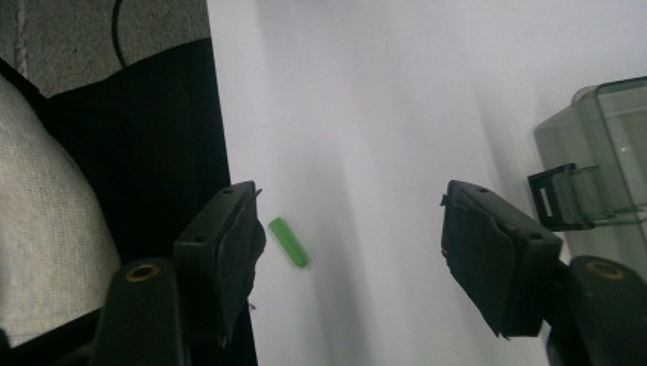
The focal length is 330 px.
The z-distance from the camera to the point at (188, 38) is 0.905 m.
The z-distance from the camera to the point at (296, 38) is 0.176 m.
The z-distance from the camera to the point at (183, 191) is 0.269 m.
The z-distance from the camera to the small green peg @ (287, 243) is 0.155 m.
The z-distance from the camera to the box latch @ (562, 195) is 0.135 m.
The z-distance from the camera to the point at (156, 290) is 0.062 m.
